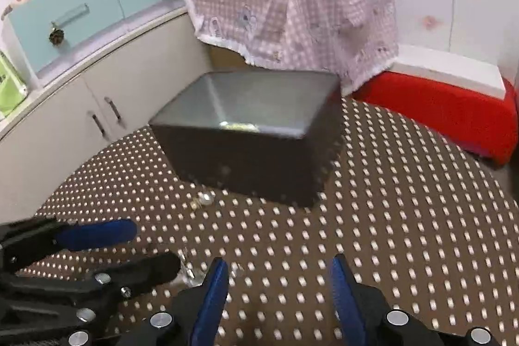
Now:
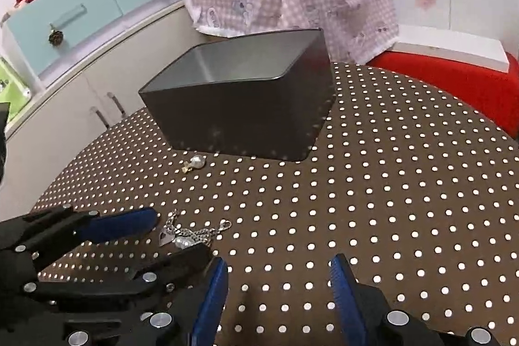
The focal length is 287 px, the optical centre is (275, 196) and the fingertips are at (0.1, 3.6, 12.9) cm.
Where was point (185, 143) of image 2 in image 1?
[193, 176]
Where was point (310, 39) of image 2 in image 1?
[327, 88]
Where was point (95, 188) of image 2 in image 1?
[98, 210]
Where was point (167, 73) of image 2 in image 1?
[177, 103]
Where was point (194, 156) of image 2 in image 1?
[202, 191]
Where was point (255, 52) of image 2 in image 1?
[270, 94]
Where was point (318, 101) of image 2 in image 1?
[327, 143]
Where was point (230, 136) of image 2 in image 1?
[239, 174]
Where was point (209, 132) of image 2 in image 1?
[218, 169]
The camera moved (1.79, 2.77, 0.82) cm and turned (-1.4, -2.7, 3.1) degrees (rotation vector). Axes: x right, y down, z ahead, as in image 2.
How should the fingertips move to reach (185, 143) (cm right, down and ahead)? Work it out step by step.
In image 1: (193, 176)
Lens distortion: too large to triangulate
Depth by eye ≈ 25.0 cm
Right of the camera ≈ -8.3 cm
Down from the camera ≈ -4.9 cm
Offset = (right, down, depth) - fingertips = (-8.3, -4.9, 25.0) - (0.1, 3.6, 12.9) = (-8.4, -8.5, 12.1) cm
Would the fingertips close on that exact spot? no
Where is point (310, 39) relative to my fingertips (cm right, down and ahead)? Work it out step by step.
In image 1: (327, 88)
Lens distortion: too large to triangulate
Depth by eye ≈ 19.5 cm
Right of the camera ≈ 2.7 cm
Down from the camera ≈ -12.0 cm
Offset = (right, down, depth) - fingertips = (2.7, -12.0, 19.5) - (0.1, 3.6, 12.9) = (2.6, -15.6, 6.6) cm
Would the fingertips close on that exact spot? no
